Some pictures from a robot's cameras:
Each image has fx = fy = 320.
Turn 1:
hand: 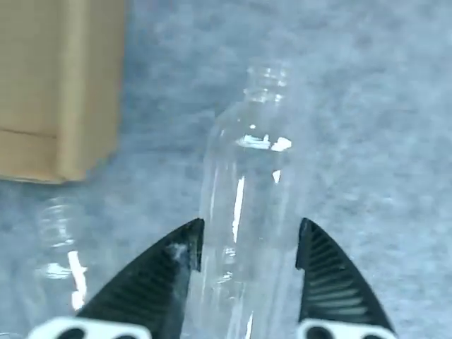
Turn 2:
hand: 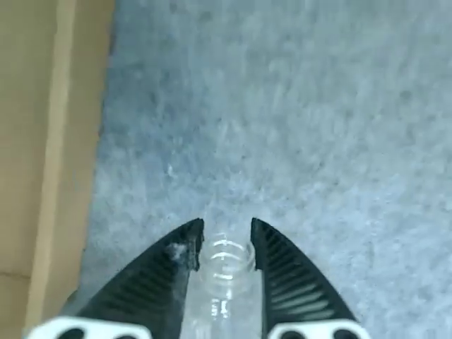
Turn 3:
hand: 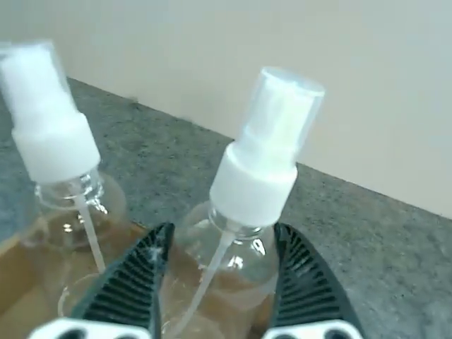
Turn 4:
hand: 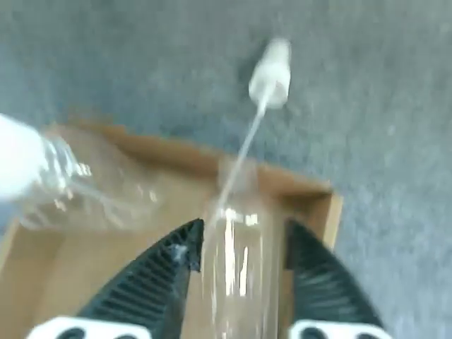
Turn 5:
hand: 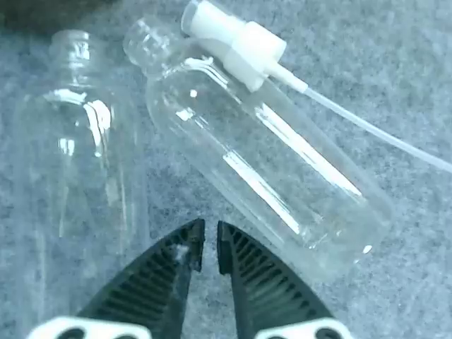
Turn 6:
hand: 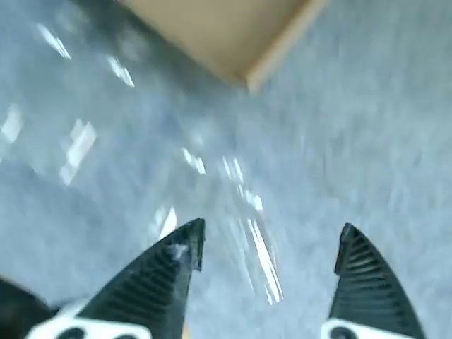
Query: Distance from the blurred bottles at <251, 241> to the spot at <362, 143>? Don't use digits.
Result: One hundred seventeen millimetres.
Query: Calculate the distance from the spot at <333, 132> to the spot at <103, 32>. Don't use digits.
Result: One hundred eighty millimetres.
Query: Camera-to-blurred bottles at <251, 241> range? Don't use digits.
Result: Two hundred sixty millimetres.
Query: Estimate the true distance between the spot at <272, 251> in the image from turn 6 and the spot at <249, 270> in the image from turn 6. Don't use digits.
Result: Twenty-five millimetres.
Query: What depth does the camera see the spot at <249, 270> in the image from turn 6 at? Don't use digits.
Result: Two hundred sixty-seven millimetres.
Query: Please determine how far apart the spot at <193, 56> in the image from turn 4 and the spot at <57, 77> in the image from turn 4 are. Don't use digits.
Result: Ninety-four millimetres.
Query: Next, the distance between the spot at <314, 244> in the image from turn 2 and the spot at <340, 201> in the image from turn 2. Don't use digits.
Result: Twenty-six millimetres.
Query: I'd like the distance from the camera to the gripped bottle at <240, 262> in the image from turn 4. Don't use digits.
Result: One hundred eighty-five millimetres.
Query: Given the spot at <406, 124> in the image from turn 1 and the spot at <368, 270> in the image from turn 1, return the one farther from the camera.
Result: The spot at <368, 270> in the image from turn 1.
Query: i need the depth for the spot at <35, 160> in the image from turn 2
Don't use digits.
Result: One hundred fifty-three millimetres.
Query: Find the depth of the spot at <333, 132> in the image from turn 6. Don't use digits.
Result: Two hundred forty-two millimetres.
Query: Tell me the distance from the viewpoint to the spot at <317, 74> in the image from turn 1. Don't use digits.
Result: One hundred thirty millimetres.
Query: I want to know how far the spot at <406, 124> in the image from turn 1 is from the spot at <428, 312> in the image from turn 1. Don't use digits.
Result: One hundred four millimetres.
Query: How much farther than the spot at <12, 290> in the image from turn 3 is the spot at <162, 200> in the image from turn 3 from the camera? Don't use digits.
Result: Eighty-three millimetres.
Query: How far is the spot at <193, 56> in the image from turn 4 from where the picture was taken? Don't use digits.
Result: Two hundred fifteen millimetres.
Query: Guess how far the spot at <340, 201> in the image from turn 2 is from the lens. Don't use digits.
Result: One hundred sixty-two millimetres.
